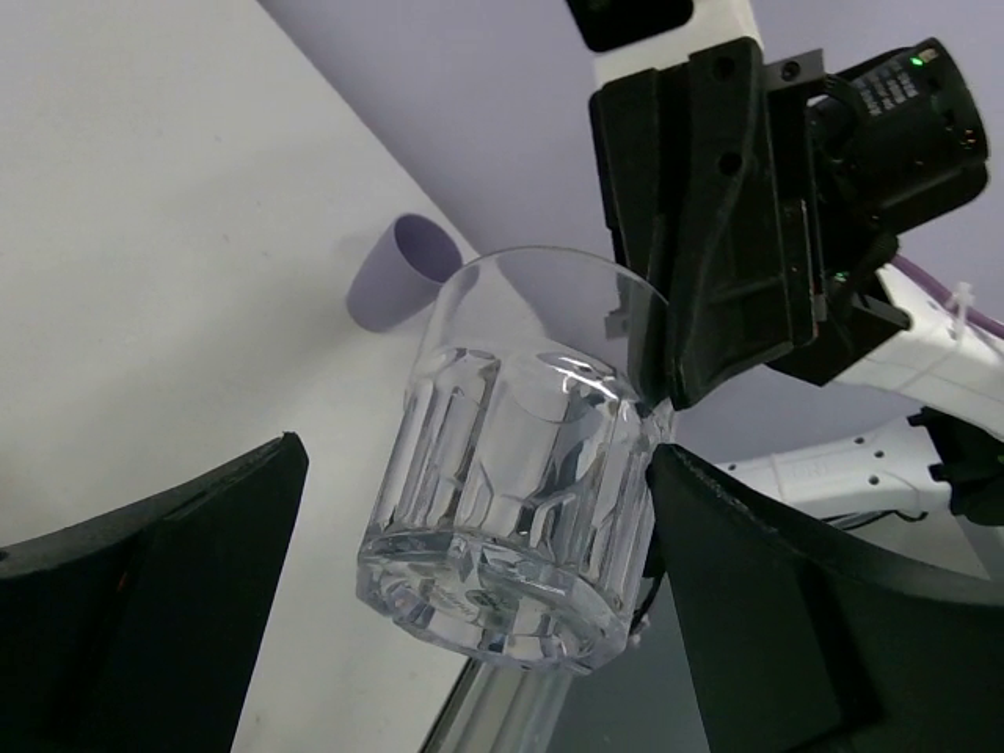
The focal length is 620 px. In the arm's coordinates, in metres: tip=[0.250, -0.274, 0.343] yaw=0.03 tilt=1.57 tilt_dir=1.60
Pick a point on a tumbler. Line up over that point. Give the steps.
Tumbler: pixel (518, 472)
Where the gripper would land: (475, 453)
Gap right in the image ≈ 0.001 m
Gap up in the image ≈ -0.013 m
Image right, in the arm's axes = (cos(yaw), sin(yaw)) = (cos(0.03), sin(0.03)) = (1.000, 0.030)
Image up, in the arm's axes = (-sin(yaw), cos(yaw)) = (-0.030, 1.000)
Move = gap right × image right + gap up × image up = 0.001 × (1.000, 0.030) + (-0.013) × (-0.030, 1.000) = (0.001, -0.013) m
Goal = tip + move = (0.250, -0.274) + (0.001, -0.013) = (0.251, -0.287) m
Distance to move = √(0.001² + (-0.013)²) = 0.013 m
Lined up to begin with (within 0.02 m)? 0.013 < 0.02, so yes
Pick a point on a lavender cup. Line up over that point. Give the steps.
Lavender cup: pixel (400, 272)
Where the gripper would land: (475, 453)
Gap right in the image ≈ 0.074 m, ignoring height (the point only appears left of the landing spot because of the viewpoint)
Gap up in the image ≈ 0.322 m
Image right, in the arm's axes = (cos(yaw), sin(yaw)) = (cos(0.03), sin(0.03)) = (1.000, 0.030)
Image up, in the arm's axes = (-sin(yaw), cos(yaw)) = (-0.030, 1.000)
Move = gap right × image right + gap up × image up = 0.074 × (1.000, 0.030) + 0.322 × (-0.030, 1.000) = (0.064, 0.324) m
Goal = tip + move = (0.250, -0.274) + (0.064, 0.324) = (0.314, 0.050) m
Distance to move = √(0.064² + 0.324²) = 0.330 m
Lined up to begin with (within 0.02 m)? 0.330 ≥ 0.02, so no
